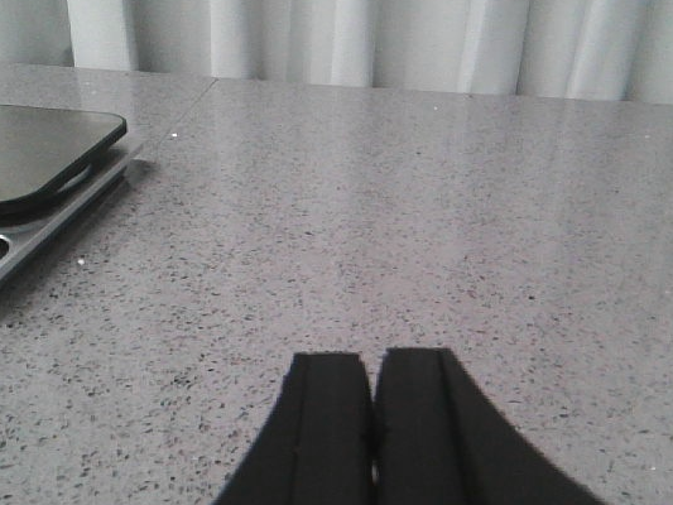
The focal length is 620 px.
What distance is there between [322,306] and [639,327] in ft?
0.487

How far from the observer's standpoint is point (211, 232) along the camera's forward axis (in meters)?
0.352

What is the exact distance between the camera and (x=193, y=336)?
268 millimetres

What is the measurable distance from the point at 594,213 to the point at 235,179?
239 mm

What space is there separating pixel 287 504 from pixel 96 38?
27.22 inches

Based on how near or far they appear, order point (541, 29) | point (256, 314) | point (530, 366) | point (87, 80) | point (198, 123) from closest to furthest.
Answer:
point (530, 366) < point (256, 314) < point (198, 123) < point (87, 80) < point (541, 29)

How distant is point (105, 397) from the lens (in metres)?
0.234

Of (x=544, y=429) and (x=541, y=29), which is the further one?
(x=541, y=29)

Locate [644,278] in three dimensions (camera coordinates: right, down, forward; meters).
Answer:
(0.165, 0.014, 0.330)

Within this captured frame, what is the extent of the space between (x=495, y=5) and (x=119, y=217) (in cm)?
46.8

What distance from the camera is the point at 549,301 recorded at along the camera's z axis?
0.305 m

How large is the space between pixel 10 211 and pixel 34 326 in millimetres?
62

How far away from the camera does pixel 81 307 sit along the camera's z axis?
11.16 inches

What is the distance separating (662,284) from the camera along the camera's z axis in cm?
32.4

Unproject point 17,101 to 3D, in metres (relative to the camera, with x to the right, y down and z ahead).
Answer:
(-0.278, -0.132, 0.552)

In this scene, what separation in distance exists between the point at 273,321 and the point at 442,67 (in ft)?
1.612

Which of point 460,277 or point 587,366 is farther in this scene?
point 460,277

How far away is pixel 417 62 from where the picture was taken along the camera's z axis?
686mm

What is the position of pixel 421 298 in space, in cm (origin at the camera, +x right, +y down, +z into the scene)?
(4.1, 2.2, 30.2)

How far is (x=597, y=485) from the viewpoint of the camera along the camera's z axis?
0.681 feet

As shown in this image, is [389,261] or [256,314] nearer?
[256,314]

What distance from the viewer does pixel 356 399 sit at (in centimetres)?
9.1

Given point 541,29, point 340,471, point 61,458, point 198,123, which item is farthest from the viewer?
point 541,29
